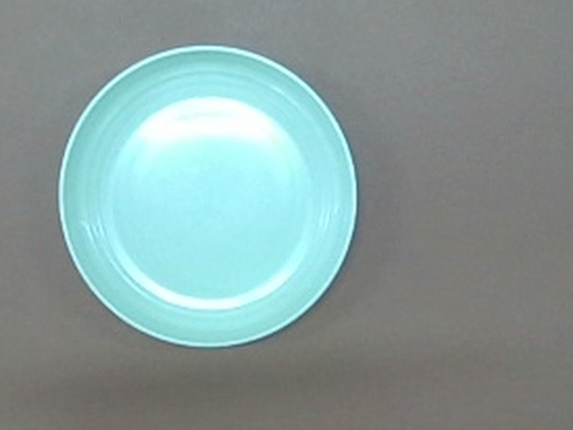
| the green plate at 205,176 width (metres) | 0.20 |
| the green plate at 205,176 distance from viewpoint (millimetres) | 551 |
